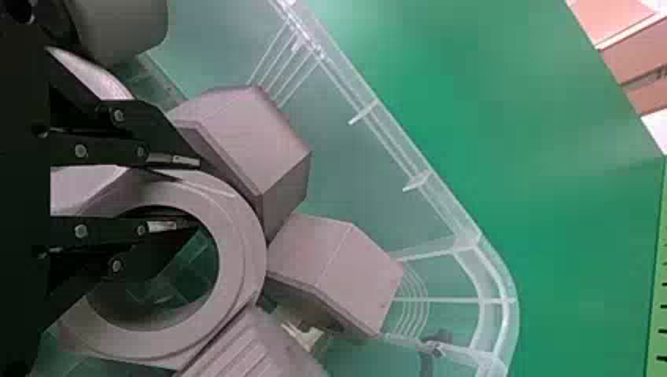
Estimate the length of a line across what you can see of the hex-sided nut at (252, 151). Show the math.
Physical span ≈ 9.0 cm
Opposite edges: (202, 94), (298, 204)
Apparent span = √((298 − 202)² + (204 − 94)²) = 146 px
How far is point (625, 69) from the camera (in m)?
1.518
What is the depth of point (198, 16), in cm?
20.4
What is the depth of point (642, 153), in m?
0.763
